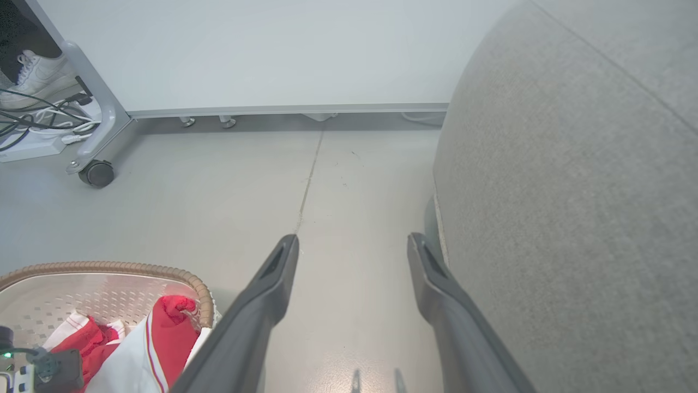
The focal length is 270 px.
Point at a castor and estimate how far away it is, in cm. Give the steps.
Location: (96, 173)
Endpoints: (88, 183), (110, 163)
Apparent size = √((110 − 88)² + (183 − 163)²) = 30 px
Real size ≈ 6.0 cm
Depth = focal length × real size ÷ apparent size = 270 × 6.0 ÷ 30 = 54.0 cm
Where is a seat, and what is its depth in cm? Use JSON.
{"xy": [573, 191], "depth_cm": 12.3}
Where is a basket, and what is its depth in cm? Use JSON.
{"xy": [109, 268], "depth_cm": 27.1}
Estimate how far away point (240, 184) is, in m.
0.557
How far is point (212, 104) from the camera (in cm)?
60.4
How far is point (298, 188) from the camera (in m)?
0.538
